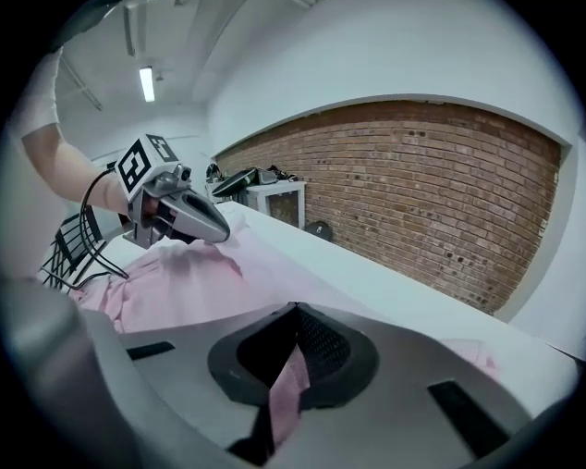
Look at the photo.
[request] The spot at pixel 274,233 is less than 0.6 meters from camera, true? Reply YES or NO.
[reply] YES
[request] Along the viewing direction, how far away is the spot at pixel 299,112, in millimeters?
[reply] Approximately 1059 millimeters
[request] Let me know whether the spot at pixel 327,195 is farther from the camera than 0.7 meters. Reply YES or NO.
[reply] YES
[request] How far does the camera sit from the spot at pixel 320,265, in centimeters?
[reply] Approximately 19.7 centimeters
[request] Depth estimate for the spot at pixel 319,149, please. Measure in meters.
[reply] Approximately 1.204 meters
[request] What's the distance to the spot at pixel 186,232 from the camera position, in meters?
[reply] Approximately 0.163 meters
